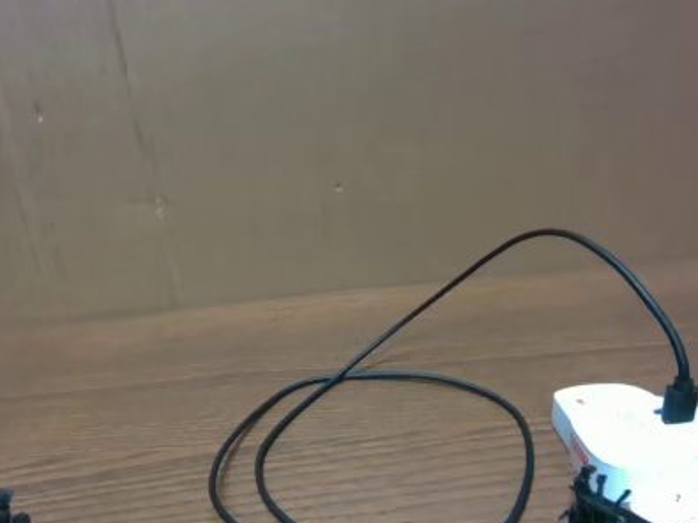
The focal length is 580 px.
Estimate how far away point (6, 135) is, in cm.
58.4
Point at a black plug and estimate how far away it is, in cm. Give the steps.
Pixel: (679, 403)
Edge pixels: (676, 423), (685, 377)
Apparent span = √((685 − 676)² + (423 − 377)²) = 47 px
True span ≈ 2.3 cm
Depth = focal length × true span ÷ apparent span = 580 × 2.3 ÷ 47 = 28.4 cm
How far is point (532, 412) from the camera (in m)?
0.394
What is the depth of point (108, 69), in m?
0.552
